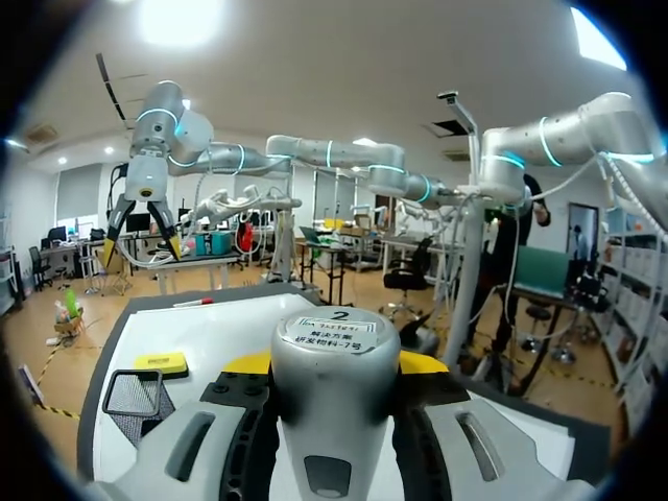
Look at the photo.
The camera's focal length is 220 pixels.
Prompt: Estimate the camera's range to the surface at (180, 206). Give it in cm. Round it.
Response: approximately 388 cm

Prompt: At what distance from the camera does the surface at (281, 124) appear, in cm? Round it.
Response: approximately 313 cm

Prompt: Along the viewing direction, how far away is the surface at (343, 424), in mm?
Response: approximately 64 mm

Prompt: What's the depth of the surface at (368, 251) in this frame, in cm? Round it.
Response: approximately 492 cm

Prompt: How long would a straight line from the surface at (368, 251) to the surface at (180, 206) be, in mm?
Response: approximately 4447 mm

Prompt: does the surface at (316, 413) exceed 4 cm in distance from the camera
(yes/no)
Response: yes

